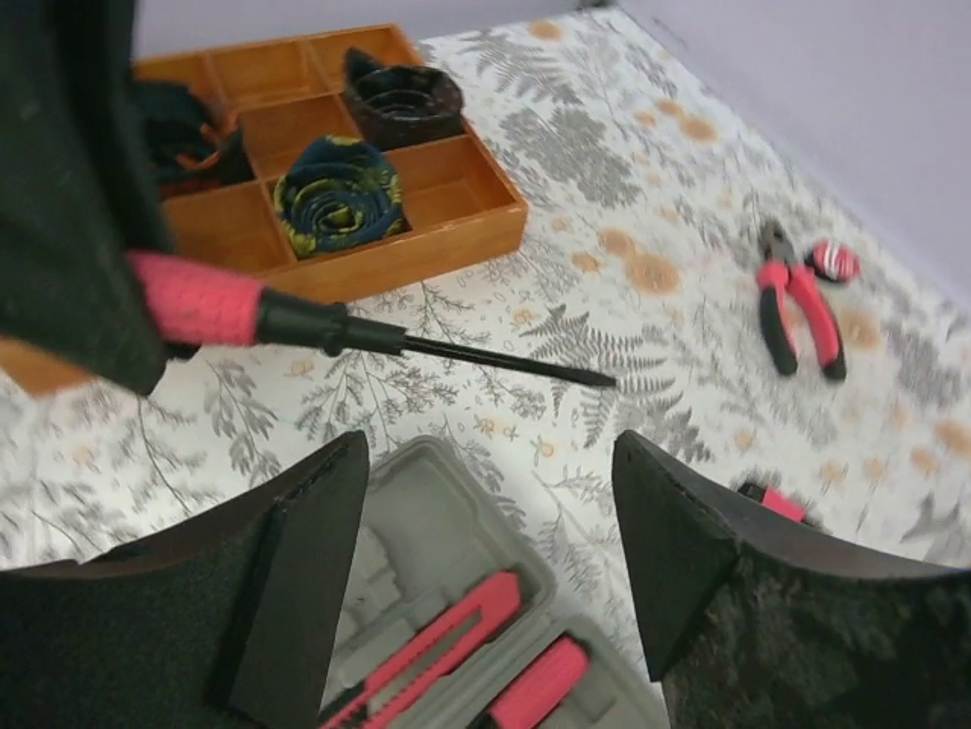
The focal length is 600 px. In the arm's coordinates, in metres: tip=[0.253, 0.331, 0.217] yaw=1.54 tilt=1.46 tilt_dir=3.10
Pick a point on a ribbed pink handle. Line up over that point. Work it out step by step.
Ribbed pink handle: pixel (201, 304)
Where the gripper would land: (448, 612)
Offset right in the picture ≈ -0.077 m
Offset up in the picture ≈ 0.034 m
Picture right, in the arm's axes = (cos(yaw), sin(yaw)) = (cos(1.54), sin(1.54)) = (0.031, 1.000)
Picture up, in the arm's axes = (-sin(yaw), cos(yaw)) = (-1.000, 0.031)
Move = offset right × picture right + offset up × picture up = -0.077 × (0.031, 1.000) + 0.034 × (-1.000, 0.031) = (-0.036, -0.076) m
Target = tip + move = (0.253, 0.331) + (-0.036, -0.076) = (0.217, 0.255) m
Length of the move = √((-0.036)² + (-0.076)²) = 0.084 m
Lined up to begin with (within 0.02 m)? 0.084 ≥ 0.02, so no
